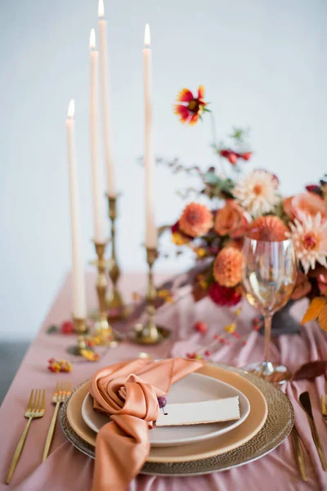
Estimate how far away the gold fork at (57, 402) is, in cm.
77.7
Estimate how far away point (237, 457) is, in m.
0.628
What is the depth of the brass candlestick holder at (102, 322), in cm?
107.3
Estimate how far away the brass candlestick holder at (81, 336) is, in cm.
102.4
